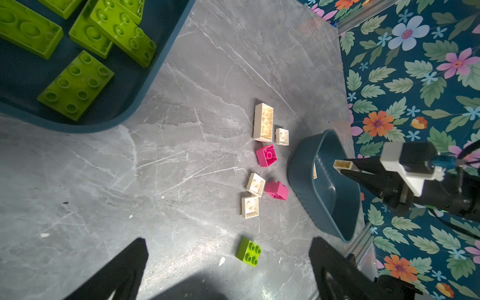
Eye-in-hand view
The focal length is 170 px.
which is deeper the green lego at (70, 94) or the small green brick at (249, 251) the small green brick
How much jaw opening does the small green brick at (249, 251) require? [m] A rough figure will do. approximately 0.04 m
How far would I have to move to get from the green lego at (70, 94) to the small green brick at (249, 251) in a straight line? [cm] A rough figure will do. approximately 30 cm
